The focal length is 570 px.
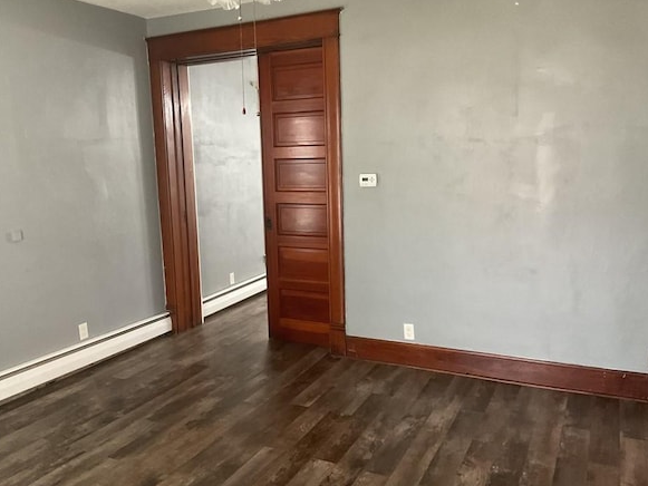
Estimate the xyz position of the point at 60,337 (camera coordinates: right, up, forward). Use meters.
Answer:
(-1.79, -0.64, 3.84)

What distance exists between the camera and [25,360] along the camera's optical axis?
3605 millimetres

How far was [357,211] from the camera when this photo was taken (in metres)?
3.87

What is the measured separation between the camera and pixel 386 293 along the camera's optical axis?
3.87 m

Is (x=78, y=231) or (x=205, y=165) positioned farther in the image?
(x=205, y=165)

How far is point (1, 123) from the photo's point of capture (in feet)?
11.1

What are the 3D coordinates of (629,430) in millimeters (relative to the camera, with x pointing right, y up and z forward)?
(1565, -962, 2942)

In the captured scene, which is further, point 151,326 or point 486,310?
point 151,326

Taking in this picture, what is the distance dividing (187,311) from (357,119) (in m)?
2.22

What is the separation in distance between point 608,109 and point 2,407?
3.89 m

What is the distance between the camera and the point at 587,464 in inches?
104

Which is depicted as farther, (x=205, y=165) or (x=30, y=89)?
(x=205, y=165)

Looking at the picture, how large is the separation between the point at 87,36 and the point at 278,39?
4.37ft

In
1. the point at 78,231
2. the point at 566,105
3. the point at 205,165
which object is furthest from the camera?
the point at 205,165

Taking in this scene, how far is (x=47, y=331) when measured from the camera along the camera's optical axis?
12.3 feet

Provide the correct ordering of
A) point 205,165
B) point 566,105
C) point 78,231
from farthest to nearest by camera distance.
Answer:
1. point 205,165
2. point 78,231
3. point 566,105

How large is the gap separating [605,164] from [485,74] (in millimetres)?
849

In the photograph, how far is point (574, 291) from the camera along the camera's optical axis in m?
3.34

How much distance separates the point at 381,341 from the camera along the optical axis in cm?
392

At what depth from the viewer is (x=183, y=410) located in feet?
10.8

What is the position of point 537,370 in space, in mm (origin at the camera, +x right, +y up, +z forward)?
(1300, -779, 3492)

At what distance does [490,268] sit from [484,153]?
708 millimetres

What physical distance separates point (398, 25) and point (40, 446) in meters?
3.17
